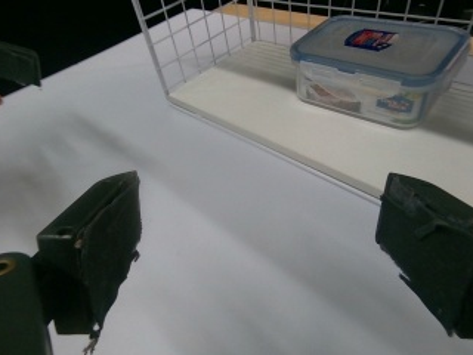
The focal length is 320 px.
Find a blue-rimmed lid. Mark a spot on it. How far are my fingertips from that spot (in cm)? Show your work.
Where the fingertips would meet: pixel (252, 195), depth: about 11.2 cm
Blue-rimmed lid: pixel (401, 51), depth: about 24.7 cm
Forward = object depth - fingertip depth = 24.7 - 11.2 = 13.5 cm
Right of the fingertips: about 12.6 cm
Down from the fingertips: about -10.4 cm
Distance = sqrt(forward^2 + right^2 + down^2) = sqrt(13.5^2 + 12.6^2 + (-10.4)^2) = 21.2 cm
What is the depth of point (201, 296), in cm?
20.3
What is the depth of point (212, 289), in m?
0.205
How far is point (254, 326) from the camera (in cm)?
18.5
